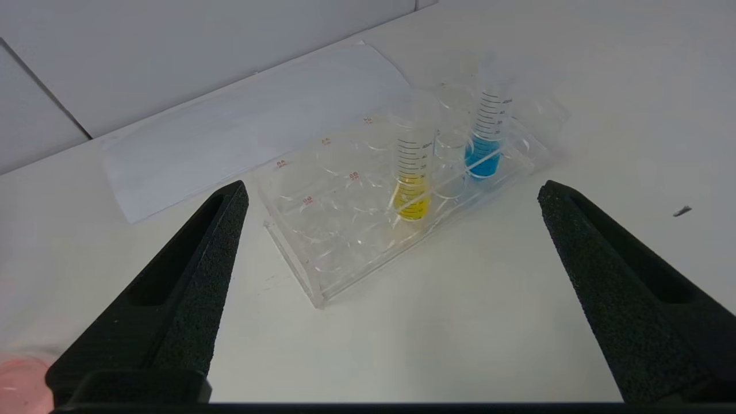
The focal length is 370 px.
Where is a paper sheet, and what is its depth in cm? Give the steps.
Pixel: (241, 132)
Edges: (110, 185), (388, 59)
Apparent size = sqrt((388 - 110)**2 + (185 - 59)**2) = 305 px
True size ~ 30.8 cm
Depth = focal length * true size / apparent size = 370 * 30.8 / 305 = 37.4 cm
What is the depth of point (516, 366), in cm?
26.5
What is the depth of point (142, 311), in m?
0.071
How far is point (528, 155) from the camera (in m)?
0.364
